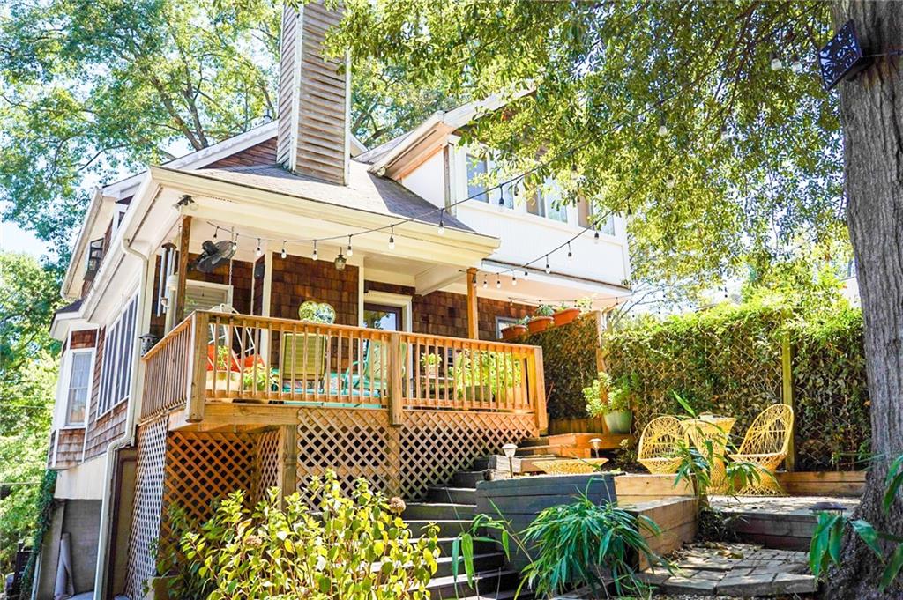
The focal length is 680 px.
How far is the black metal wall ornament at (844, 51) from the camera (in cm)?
365.8
